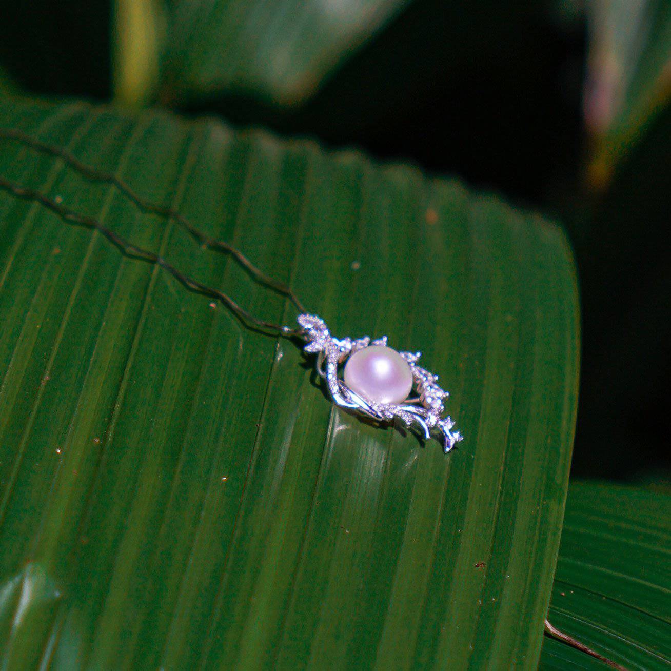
The distance of the pendant seen at (378, 380) from the white pearl seen at (379, 374) is about 1 mm.
As far as I can tell, the white pearl seen at (379, 374) is 100 mm from the camera.
Along the camera's viewing axis, the pendant seen at (378, 380) is 101 mm out.
In this image, the depth of pixel (17, 251) is roughly 105 mm.
Comparing pixel (477, 212) and pixel (338, 507), the smaller distance from the camera belongs to pixel (338, 507).
